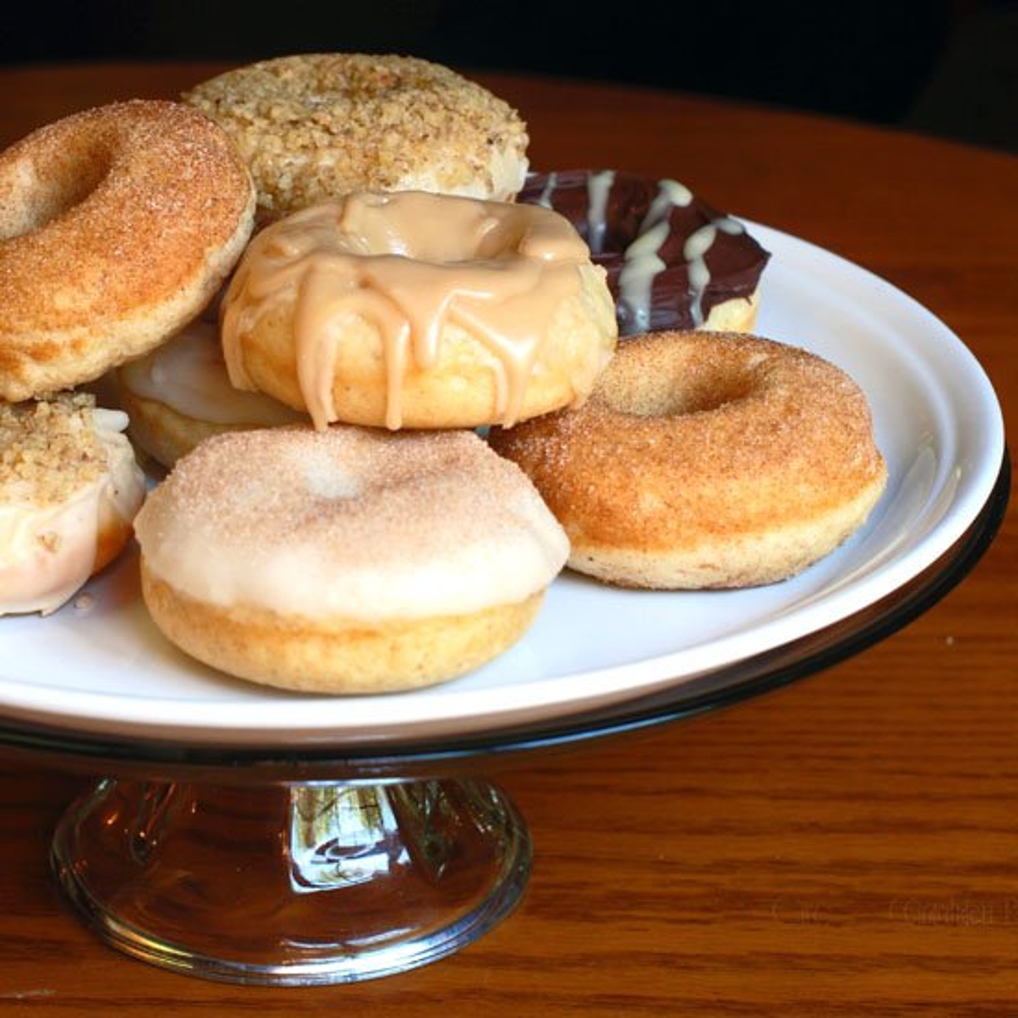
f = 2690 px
| straight-line distance the doughnut at (347, 556) to the streusel topped doughnut at (365, 128) (centimetres) | 14.3 |
| straight-line distance pixel (311, 461) to the chocolate glazed doughnut at (659, 248) (centimetres) | 15.5 |
| point-to-point distance pixel (700, 347)–pixel (56, 413) (centimetres) | 14.0 |
